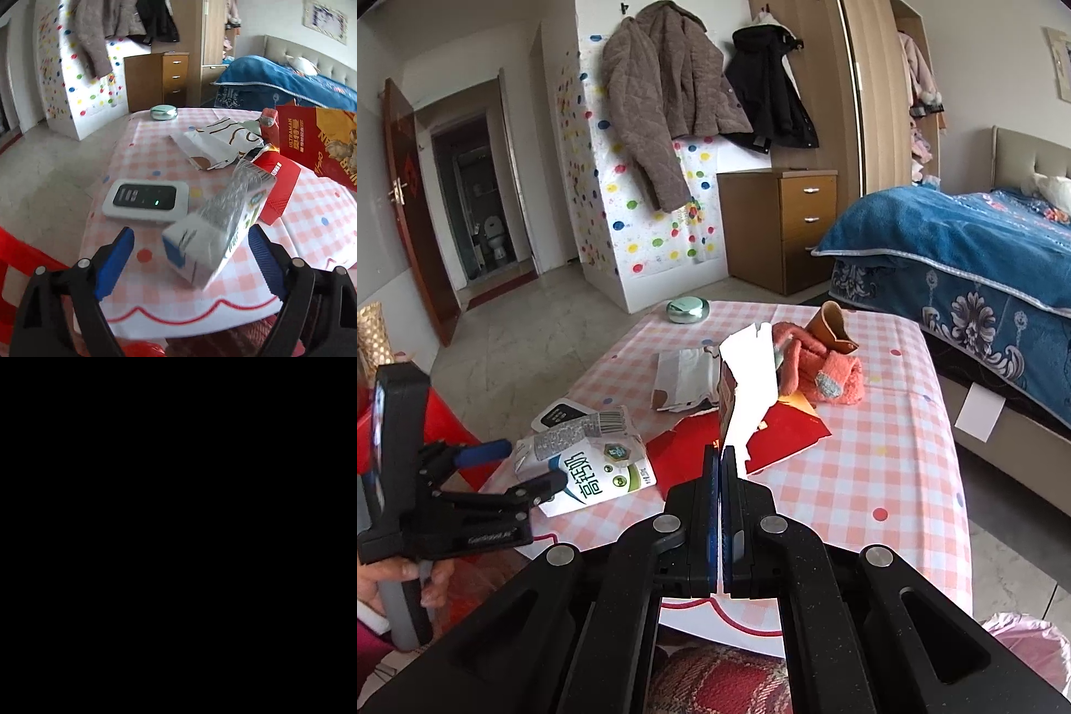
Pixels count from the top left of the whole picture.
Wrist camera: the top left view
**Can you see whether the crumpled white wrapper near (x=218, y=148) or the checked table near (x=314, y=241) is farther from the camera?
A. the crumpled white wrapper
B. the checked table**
A

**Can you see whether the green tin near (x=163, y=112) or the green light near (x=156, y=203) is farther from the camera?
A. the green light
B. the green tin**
B

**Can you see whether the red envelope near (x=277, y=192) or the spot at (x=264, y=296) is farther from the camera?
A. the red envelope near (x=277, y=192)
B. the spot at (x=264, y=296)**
A

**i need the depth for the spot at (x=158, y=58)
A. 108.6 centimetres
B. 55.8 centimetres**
A

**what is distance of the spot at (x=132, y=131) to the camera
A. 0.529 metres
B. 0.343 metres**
B

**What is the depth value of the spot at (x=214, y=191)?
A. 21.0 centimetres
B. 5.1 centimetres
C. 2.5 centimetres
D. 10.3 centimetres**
A

